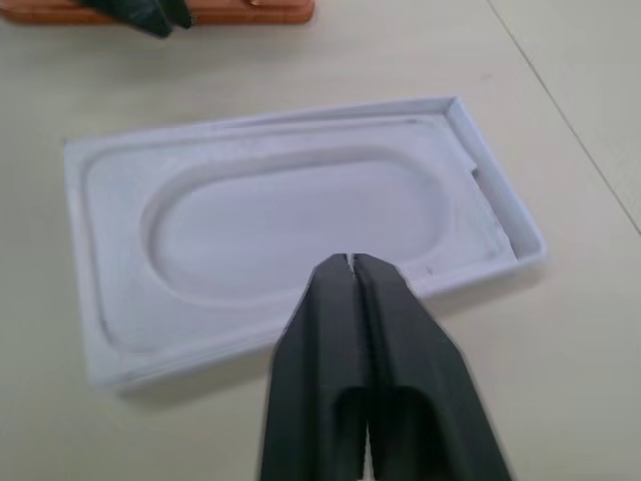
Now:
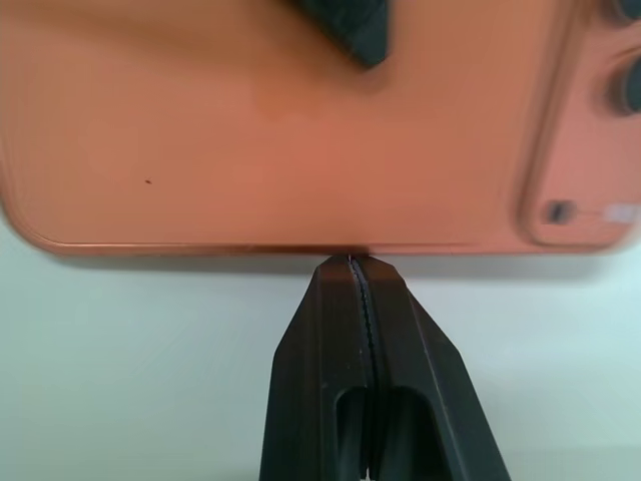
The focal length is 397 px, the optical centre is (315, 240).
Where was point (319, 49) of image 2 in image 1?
out of view
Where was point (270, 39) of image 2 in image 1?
out of view
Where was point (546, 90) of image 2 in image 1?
out of view
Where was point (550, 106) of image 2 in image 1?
out of view
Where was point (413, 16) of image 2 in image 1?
out of view
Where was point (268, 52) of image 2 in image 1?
out of view
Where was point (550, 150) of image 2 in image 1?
out of view
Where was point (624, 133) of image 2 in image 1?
out of view
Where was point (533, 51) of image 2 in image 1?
out of view
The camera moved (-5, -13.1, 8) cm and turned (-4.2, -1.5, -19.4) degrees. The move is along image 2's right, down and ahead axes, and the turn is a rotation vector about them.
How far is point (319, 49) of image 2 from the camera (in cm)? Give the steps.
In image 1: out of view, so can't triangulate
Depth ≈ 7.9 cm
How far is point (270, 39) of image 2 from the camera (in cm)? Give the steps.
In image 1: out of view, so can't triangulate
Depth ≈ 7.8 cm
